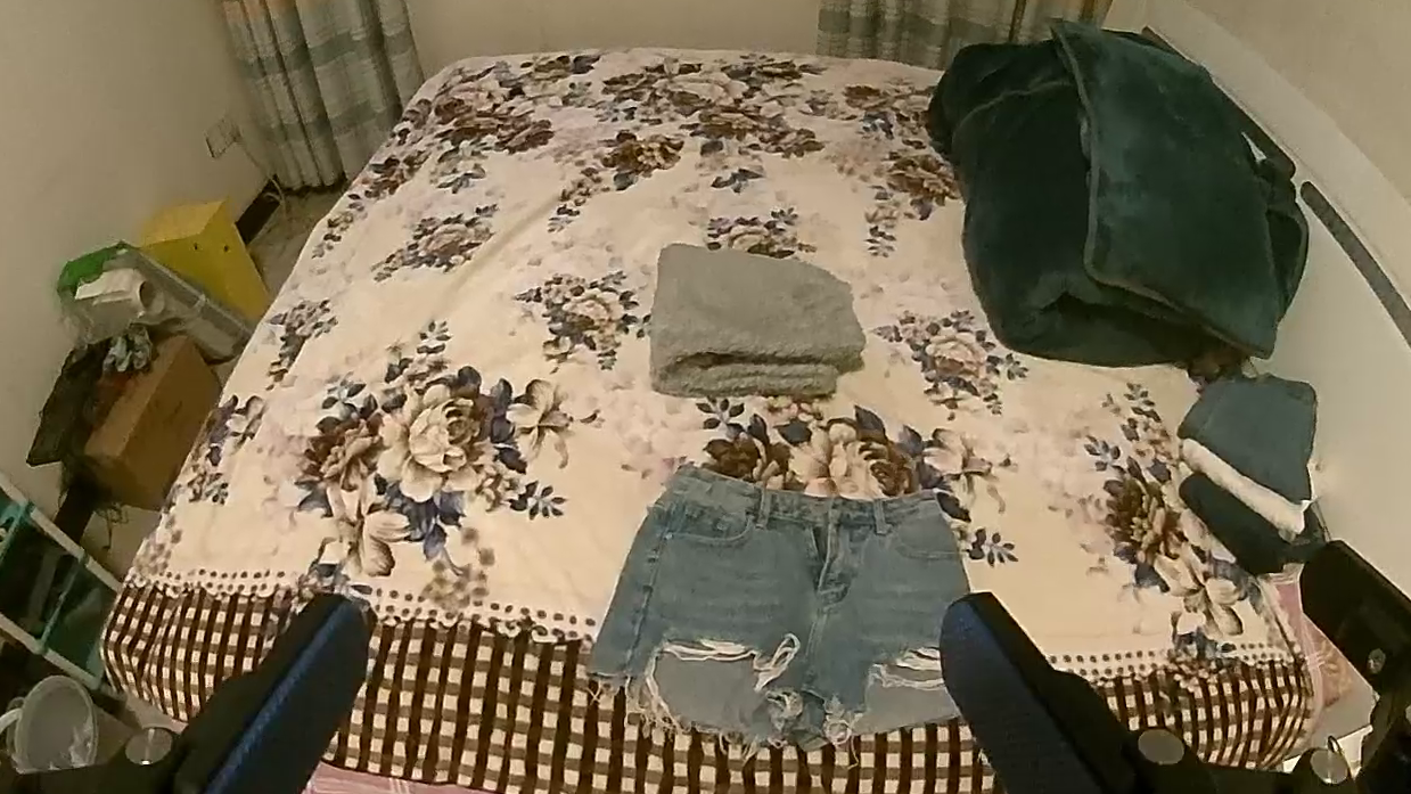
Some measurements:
Pulling the yellow box seen at (x=198, y=244) to centre it in the picture: is the leading edge its right or left side?
right

If the yellow box seen at (x=198, y=244) were pushed a little toward the right edge of the frame, would it get farther from the centre?
no

